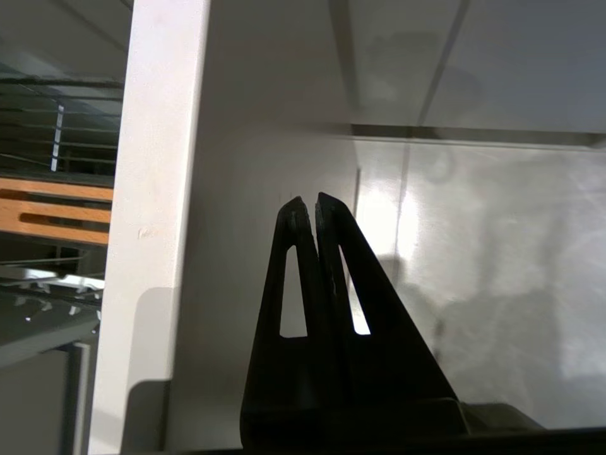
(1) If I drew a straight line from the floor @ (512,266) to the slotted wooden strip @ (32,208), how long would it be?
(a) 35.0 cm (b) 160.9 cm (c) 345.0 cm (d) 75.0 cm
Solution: d
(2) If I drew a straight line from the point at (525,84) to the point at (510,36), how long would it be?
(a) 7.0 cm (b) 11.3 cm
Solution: b
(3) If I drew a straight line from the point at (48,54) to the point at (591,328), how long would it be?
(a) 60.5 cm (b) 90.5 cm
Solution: b
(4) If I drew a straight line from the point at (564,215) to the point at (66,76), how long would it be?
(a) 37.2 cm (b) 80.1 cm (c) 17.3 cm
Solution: b
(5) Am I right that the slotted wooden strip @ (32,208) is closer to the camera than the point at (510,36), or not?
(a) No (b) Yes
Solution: b
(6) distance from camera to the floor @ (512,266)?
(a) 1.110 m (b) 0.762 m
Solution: b
